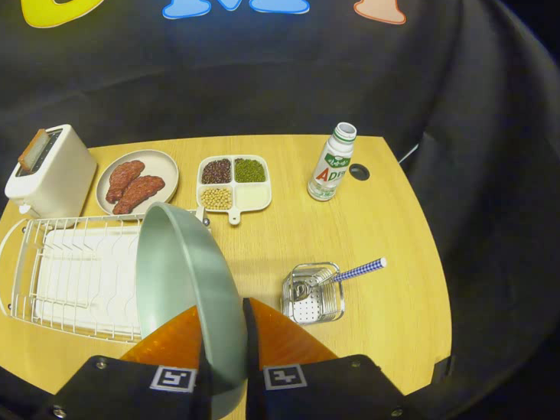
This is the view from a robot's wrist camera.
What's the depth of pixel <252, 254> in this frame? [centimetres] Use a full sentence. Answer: In this image, the depth of pixel <252, 254> is roughly 45.4 cm.
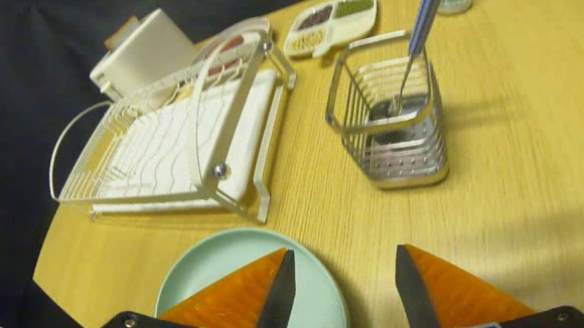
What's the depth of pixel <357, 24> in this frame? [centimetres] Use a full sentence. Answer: In this image, the depth of pixel <357, 24> is roughly 43.3 cm.
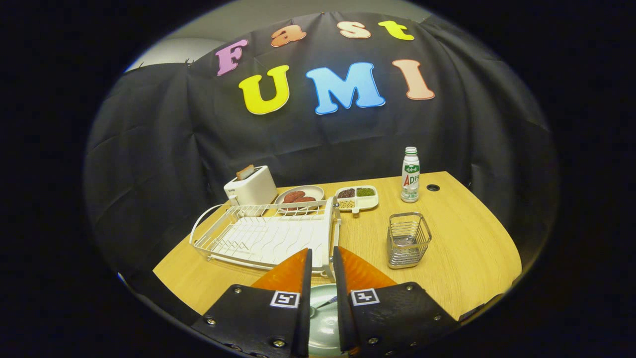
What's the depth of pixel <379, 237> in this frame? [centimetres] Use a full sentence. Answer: In this image, the depth of pixel <379, 237> is roughly 37.4 cm.
